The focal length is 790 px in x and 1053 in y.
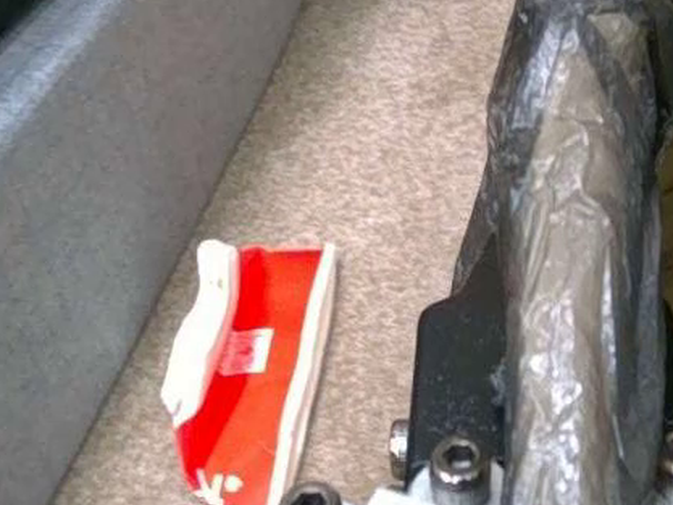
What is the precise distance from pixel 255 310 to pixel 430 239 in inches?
5.32

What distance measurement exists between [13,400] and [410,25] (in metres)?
0.411

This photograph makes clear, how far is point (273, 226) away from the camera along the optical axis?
2.107ft

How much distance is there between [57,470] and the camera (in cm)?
56.6

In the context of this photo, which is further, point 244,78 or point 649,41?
point 244,78

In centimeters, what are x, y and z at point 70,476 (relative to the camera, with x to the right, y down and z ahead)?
(-17.7, 11.4, 57.6)

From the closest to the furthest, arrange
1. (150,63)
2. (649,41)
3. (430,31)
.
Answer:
(649,41) < (150,63) < (430,31)

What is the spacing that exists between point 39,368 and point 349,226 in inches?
8.92

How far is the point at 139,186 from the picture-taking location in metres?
0.593

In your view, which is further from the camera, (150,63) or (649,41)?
(150,63)

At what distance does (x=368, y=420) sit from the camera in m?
0.532

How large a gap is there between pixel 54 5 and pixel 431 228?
0.283 metres

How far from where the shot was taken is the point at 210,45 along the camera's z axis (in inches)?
25.39

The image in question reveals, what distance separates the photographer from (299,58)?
743mm

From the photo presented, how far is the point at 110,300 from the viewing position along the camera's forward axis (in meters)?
0.586

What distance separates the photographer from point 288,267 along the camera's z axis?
598 millimetres

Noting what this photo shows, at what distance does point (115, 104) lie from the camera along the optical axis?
0.561 metres

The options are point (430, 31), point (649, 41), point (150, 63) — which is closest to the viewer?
point (649, 41)

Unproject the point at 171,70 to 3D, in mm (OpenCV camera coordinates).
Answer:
(-118, -102, 607)

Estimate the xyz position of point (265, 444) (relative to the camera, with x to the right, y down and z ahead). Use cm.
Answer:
(-4.3, 9.3, 52.8)

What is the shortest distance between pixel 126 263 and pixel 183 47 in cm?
12.8

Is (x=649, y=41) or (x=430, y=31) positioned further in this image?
(x=430, y=31)

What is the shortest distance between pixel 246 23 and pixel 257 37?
21mm
